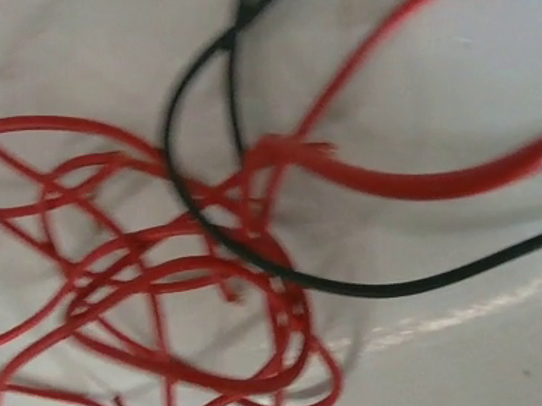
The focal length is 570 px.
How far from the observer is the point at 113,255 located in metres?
0.179

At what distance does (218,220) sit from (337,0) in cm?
6.4

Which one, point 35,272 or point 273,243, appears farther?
point 35,272

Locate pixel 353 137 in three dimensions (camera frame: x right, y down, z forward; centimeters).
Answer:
(2.0, -1.6, 13.8)

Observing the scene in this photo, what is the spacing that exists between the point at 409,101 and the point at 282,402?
0.099 m

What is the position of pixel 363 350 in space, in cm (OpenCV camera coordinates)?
(2.6, 4.2, 15.7)

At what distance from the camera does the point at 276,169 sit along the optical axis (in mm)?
146

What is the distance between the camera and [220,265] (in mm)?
158

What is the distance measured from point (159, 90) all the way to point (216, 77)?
17mm

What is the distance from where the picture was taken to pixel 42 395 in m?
0.218

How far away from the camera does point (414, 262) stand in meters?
0.143

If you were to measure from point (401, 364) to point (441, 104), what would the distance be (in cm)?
7.2

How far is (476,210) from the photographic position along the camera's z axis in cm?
13.3

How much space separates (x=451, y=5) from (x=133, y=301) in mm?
127

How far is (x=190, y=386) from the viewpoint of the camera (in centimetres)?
18.7

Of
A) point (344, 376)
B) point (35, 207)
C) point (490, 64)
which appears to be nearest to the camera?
point (490, 64)

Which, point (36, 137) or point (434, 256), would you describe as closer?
point (434, 256)

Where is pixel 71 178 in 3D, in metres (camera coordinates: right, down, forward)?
(-0.061, -0.007, 0.176)

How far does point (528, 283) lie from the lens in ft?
0.438

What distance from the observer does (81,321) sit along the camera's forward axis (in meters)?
0.183

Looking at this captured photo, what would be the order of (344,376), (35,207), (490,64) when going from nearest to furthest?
(490,64) → (344,376) → (35,207)

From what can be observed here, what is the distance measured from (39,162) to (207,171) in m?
0.058

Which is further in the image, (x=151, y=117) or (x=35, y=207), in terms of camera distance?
(x=35, y=207)
